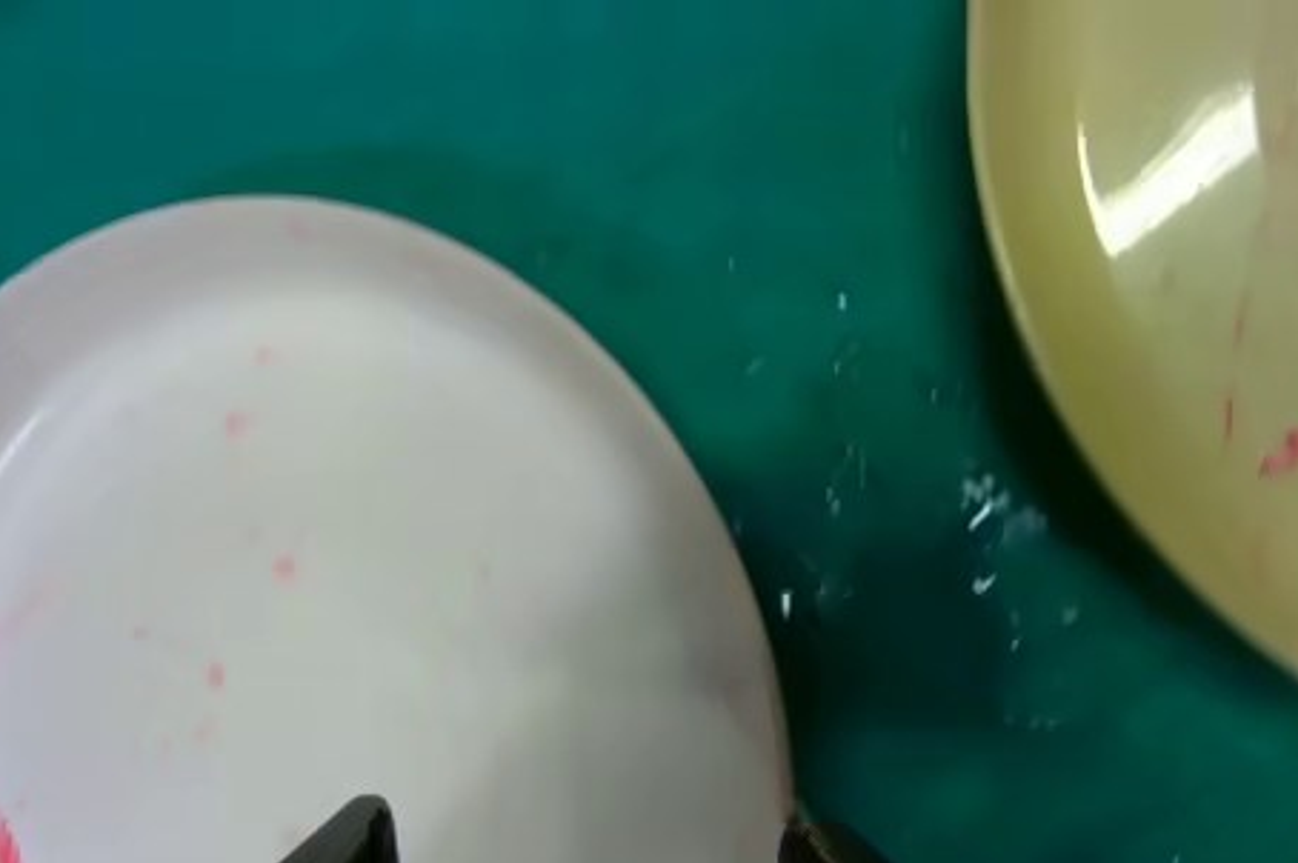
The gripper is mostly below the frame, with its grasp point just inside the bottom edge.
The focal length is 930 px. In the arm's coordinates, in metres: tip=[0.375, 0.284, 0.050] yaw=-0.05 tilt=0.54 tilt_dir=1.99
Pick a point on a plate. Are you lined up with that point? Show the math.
Plate: pixel (278, 555)
Spot straight below the gripper: (674, 747)
Error right in the image ≈ -0.074 m
Error up in the image ≈ 0.029 m
Image right, in the arm's axes = (cos(yaw), sin(yaw)) = (cos(-0.05), sin(-0.05)) = (0.999, -0.050)
Image up, in the arm's axes = (-sin(yaw), cos(yaw)) = (0.050, 0.999)
Move = error right · image right + error up · image up = -0.074 · (0.999, -0.050) + 0.029 · (0.050, 0.999) = (-0.072, 0.033) m
Goal = tip + move = (0.375, 0.284) + (-0.072, 0.033) = (0.303, 0.317) m
Length of the move = √((-0.072)² + 0.033²) = 0.079 m
Lined up (within 0.02 m)? 0.079 ≥ 0.02, so no
